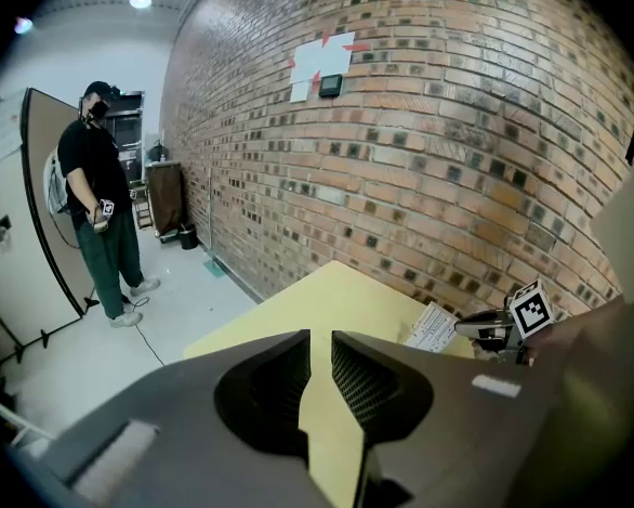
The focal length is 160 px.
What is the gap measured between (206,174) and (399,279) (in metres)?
1.711

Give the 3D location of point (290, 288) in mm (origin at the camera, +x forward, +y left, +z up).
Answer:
(497, 83, -108)

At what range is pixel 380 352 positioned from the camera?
0.070 metres

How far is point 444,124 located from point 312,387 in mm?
730

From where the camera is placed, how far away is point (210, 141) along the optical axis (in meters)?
1.062

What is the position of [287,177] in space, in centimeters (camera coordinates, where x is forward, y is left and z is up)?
(72.0, 14.0, 36.3)

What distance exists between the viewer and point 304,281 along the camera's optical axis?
0.540 meters

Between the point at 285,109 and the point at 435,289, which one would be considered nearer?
the point at 435,289

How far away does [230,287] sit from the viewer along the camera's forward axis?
1.425m

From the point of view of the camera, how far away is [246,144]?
2.687 ft

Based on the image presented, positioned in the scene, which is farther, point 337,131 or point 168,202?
point 168,202

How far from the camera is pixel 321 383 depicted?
0.265 m

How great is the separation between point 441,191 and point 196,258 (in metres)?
2.240

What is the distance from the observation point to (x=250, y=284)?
129.5cm

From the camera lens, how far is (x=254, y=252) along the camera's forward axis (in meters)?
1.094

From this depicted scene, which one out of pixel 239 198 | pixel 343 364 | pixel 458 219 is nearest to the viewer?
pixel 343 364

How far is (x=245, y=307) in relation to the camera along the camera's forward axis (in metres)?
1.277

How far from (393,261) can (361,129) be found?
478 mm

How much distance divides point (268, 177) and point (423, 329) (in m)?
0.901

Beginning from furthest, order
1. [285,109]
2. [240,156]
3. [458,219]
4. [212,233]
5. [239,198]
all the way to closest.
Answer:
[212,233]
[239,198]
[240,156]
[285,109]
[458,219]

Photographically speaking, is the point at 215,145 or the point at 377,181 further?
the point at 215,145

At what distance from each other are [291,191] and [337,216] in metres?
0.264

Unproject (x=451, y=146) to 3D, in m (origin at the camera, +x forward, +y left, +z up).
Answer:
(0.334, -0.382, 0.305)
